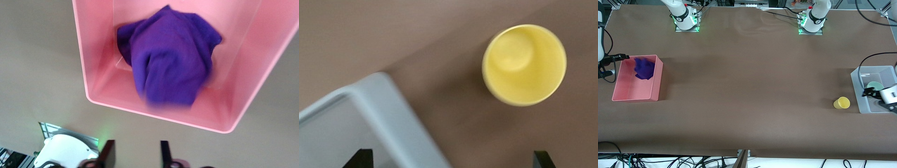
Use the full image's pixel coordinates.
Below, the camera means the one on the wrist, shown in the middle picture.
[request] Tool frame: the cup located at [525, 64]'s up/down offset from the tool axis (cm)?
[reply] It's 3.1 centimetres up.
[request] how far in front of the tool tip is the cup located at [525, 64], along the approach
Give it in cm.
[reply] Still 17.7 centimetres.
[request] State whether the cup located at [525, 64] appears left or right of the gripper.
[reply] I'd say right.
